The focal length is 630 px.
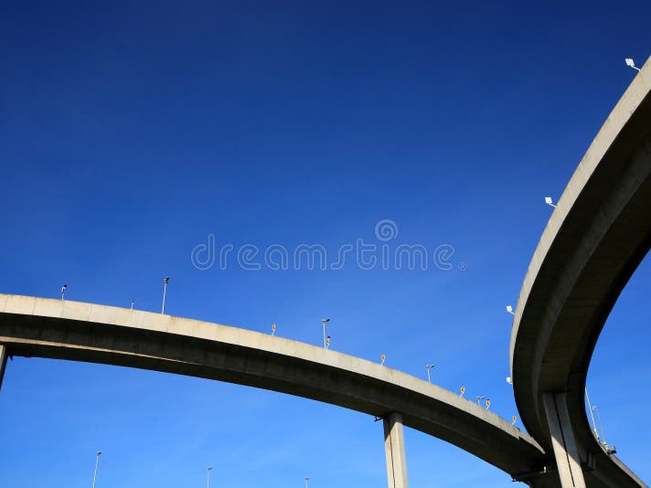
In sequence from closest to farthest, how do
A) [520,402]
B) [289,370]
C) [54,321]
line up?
[54,321] < [289,370] < [520,402]

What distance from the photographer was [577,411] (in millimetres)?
38195

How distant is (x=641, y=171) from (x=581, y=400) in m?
21.0

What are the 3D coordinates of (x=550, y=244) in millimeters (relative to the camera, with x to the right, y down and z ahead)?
(8640, 17, 24248)

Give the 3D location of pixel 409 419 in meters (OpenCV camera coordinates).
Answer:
(4.83, 10.15, 36.54)

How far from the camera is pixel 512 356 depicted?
32.8 metres

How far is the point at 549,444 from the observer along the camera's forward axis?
145 ft

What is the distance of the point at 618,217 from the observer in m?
21.8

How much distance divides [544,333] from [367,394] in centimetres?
1011

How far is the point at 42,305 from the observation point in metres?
26.6

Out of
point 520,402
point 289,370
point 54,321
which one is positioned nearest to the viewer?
point 54,321

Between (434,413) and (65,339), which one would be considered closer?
(65,339)

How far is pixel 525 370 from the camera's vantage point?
34.2 metres

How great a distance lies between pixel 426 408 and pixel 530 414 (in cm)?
815

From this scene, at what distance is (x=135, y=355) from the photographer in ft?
94.0

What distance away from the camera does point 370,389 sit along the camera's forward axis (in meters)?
34.4

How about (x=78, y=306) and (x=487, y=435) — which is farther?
(x=487, y=435)

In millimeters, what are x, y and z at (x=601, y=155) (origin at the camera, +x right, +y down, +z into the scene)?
(8693, -2783, 19935)

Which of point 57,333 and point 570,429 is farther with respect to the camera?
point 570,429

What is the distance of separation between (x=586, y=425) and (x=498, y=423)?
5852mm

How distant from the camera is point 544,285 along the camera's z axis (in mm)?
26682

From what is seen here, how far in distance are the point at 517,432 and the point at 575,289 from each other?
19817mm

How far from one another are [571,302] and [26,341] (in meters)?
23.1
